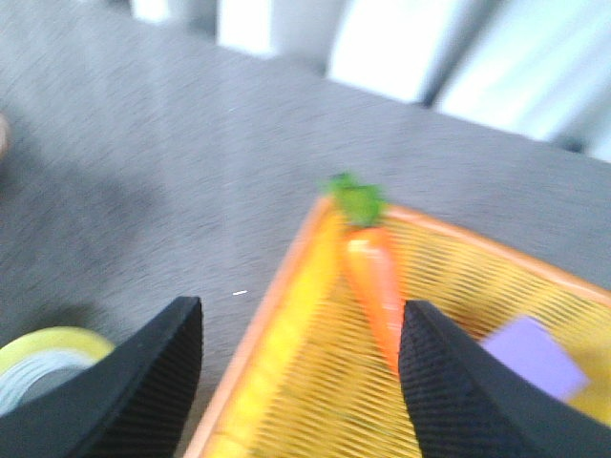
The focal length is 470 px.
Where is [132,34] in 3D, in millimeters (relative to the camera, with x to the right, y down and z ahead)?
(-193, -208, 538)

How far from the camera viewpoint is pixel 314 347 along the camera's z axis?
0.394 m

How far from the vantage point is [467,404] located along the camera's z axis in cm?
6.6

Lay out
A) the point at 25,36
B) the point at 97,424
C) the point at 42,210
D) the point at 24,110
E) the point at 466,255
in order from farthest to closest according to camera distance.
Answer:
the point at 25,36 → the point at 24,110 → the point at 42,210 → the point at 466,255 → the point at 97,424

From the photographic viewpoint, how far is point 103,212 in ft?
1.454

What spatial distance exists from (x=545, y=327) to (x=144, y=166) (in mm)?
401

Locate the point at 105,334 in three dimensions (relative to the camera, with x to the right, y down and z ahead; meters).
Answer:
(-0.164, 0.097, 0.395)

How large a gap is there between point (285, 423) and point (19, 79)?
16.82 inches

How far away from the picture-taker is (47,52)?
0.508 m

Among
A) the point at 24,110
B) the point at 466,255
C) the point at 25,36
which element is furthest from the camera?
the point at 25,36

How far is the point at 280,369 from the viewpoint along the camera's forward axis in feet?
1.215

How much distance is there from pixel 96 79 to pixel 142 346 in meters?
0.486

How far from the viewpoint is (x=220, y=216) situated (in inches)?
17.96

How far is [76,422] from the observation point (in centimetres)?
6.6

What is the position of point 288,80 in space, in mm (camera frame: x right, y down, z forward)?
(-16, -158, 542)

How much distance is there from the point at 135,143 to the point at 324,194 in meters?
0.199

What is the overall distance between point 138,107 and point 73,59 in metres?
0.092

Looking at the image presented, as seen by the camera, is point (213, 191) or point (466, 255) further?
point (213, 191)

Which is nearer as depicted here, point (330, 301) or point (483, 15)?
point (330, 301)

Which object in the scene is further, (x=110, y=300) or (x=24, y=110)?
(x=24, y=110)

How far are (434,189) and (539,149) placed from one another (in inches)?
5.74

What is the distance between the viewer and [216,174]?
0.478m

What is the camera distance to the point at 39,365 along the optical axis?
36.7cm
